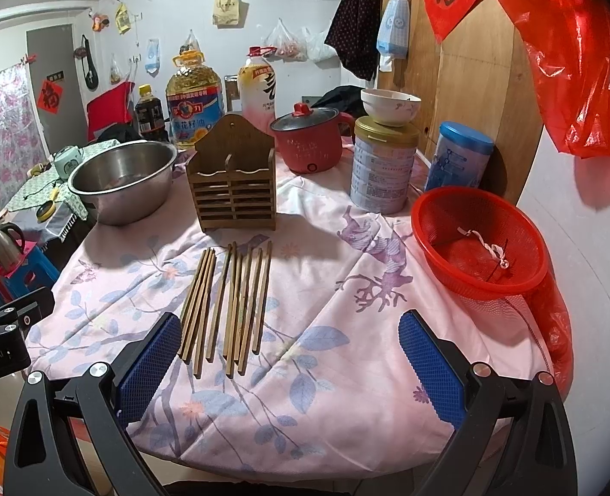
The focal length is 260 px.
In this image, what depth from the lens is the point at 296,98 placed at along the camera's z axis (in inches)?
94.03

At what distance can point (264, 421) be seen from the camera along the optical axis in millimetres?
231

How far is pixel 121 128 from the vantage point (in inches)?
75.57

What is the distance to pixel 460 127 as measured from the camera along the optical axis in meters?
0.463

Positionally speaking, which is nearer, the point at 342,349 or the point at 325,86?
the point at 342,349

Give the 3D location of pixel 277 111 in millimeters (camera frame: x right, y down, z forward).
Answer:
(-275, -1412, 2474)

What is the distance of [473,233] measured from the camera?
455mm

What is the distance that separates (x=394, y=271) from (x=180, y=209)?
1.459 ft

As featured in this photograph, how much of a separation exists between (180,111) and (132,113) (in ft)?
7.980

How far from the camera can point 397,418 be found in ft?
0.755

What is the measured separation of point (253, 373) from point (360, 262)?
23.8 centimetres

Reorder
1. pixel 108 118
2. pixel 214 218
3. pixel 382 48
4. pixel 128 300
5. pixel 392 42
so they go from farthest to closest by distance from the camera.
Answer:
1. pixel 108 118
2. pixel 382 48
3. pixel 392 42
4. pixel 214 218
5. pixel 128 300

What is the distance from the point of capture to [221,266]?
41.1 cm

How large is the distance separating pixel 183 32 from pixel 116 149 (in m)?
2.336

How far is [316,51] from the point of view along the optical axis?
197.5 cm

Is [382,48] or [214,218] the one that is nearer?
[214,218]

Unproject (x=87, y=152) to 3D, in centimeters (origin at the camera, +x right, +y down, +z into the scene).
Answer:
(-170.5, -73.8, 144.8)

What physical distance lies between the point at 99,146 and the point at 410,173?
2211 millimetres

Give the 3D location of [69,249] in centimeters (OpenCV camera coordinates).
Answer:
(-172.3, 3.0, 136.7)

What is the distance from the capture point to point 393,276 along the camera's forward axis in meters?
0.393

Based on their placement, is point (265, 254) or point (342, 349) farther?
point (265, 254)

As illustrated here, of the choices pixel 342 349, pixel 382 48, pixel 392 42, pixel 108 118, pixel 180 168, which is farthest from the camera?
pixel 108 118

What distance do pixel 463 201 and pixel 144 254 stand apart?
618mm
